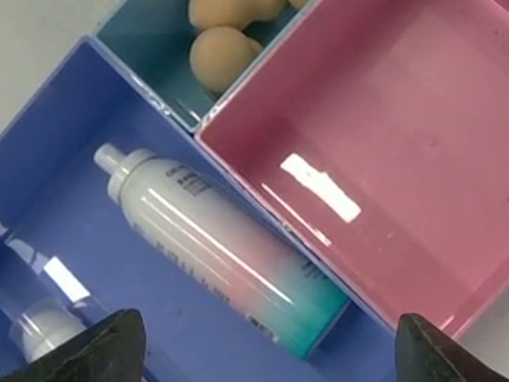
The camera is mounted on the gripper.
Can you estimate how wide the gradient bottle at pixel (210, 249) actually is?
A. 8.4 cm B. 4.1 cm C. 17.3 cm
B. 4.1 cm

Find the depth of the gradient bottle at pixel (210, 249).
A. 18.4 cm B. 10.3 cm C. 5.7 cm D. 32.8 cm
D. 32.8 cm

